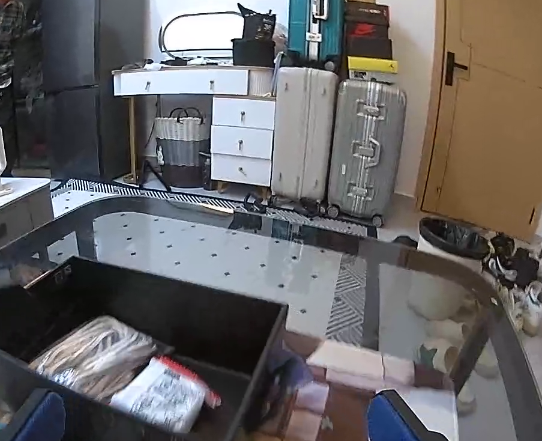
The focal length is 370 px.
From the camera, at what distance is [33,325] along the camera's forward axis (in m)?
0.22

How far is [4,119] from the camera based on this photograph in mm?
2282

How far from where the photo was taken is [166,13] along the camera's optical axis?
7.253ft

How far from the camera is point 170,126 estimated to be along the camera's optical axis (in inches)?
82.79

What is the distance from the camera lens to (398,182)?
232.1 cm

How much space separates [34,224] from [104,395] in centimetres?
101.7

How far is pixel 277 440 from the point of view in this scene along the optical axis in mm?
212

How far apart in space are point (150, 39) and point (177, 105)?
22.16 inches

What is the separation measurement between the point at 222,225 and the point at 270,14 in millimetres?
1626

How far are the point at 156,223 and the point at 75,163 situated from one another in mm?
2062

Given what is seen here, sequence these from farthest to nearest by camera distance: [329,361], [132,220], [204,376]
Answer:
[132,220] → [329,361] → [204,376]

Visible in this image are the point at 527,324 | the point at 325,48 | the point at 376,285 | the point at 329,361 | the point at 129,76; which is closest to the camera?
the point at 329,361

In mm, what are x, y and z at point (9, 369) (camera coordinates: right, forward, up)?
(-143, 152, -76)

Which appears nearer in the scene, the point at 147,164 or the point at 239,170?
the point at 239,170

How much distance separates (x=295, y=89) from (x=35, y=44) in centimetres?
192.6

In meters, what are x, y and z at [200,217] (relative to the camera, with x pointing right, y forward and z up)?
(-0.116, 0.605, 0.005)

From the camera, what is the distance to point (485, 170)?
2.13m

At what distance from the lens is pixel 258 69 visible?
1863 mm

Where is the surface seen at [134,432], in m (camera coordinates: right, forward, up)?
(-0.061, 0.139, -0.095)

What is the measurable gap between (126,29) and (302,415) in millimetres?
2563

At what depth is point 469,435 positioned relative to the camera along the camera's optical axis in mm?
224

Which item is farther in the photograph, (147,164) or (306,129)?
(147,164)

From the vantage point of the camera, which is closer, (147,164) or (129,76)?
(129,76)
